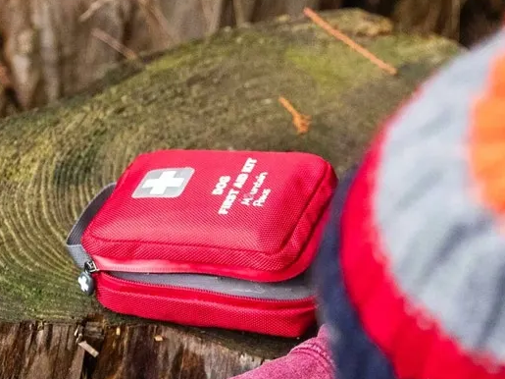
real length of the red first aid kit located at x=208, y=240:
0.162 m
